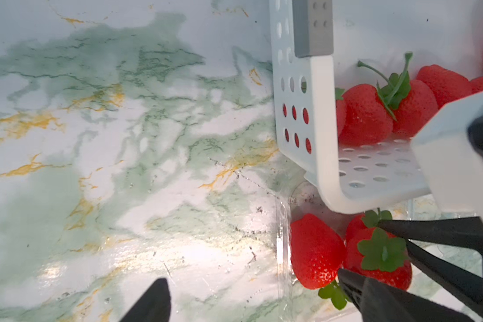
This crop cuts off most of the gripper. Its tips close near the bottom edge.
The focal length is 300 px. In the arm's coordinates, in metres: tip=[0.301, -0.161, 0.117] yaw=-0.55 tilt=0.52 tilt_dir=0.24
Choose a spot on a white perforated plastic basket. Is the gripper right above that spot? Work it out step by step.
White perforated plastic basket: at (322, 135)
Where the gripper would land: (197, 194)
Gap right in the image: about 0.037 m
Gap up in the image: about 0.044 m
Image right, in the arm's axes = (cos(yaw), sin(yaw)) = (cos(-0.55), sin(-0.55)) = (0.853, -0.523)
Image up, in the arm's axes = (-sin(yaw), cos(yaw)) = (0.523, 0.853)
Move = gap right * image right + gap up * image up = 0.037 * (0.853, -0.523) + 0.044 * (0.523, 0.853) = (0.055, 0.018) m
Goal = tip + move = (0.301, -0.161) + (0.055, 0.018) = (0.356, -0.143) m
Length of the move = sqrt(0.055^2 + 0.018^2) = 0.058 m
Lined up (within 0.02 m)? 0.058 >= 0.02, so no
